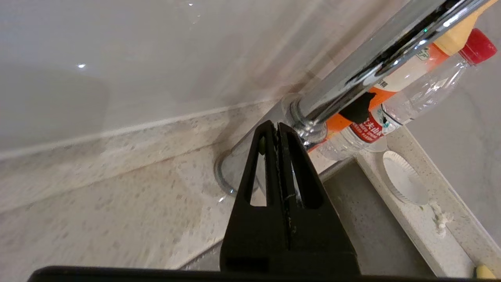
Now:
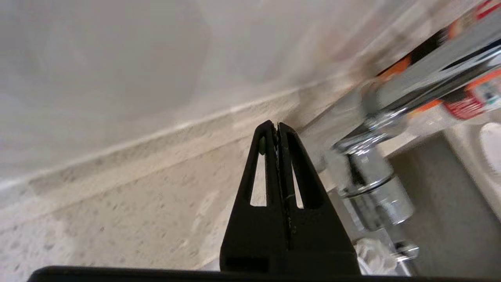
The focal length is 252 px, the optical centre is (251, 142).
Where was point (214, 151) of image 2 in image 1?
[137, 172]
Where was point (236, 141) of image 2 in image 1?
[163, 161]
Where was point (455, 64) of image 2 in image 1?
[356, 72]
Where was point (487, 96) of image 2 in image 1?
[383, 120]
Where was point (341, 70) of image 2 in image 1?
[267, 96]
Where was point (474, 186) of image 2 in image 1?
[384, 206]
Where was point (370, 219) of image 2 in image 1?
hidden
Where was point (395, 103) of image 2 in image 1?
[312, 114]
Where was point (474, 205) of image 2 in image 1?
[386, 223]
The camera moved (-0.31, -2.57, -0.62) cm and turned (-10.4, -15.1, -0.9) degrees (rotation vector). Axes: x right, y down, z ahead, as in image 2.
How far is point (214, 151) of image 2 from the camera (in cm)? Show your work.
Match in image 1: (137, 172)
Lens distortion: small
Without the rotation = (137, 172) rotated by (10.4, 15.1, 0.9) degrees = (210, 124)
Parallax in y = 124 − 151 = -27 px
Pixels from centre = 124 − 142 = -18 px
Depth = (focal length × move down − pixels from centre × move ahead) ÷ parallax = (252 × (-2.57) − (-18) × (-0.62)) ÷ (-27) = (-647.64 − 11.16) ÷ (-27) = -658.8 ÷ (-27) = 24.4 cm
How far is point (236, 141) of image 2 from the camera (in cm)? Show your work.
Match in image 1: (163, 161)
Lens distortion: small
Without the rotation = (163, 161) rotated by (10.4, 15.1, 0.9) degrees = (233, 114)
Parallax in y = 114 − 141 = -27 px
Pixels from centre = 114 − 142 = -28 px
Depth = (focal length × move down − pixels from centre × move ahead) ÷ parallax = (252 × (-2.57) − (-28) × (-0.62)) ÷ (-27) = (-647.64 − 17.36) ÷ (-27) = -665 ÷ (-27) = 24.6 cm
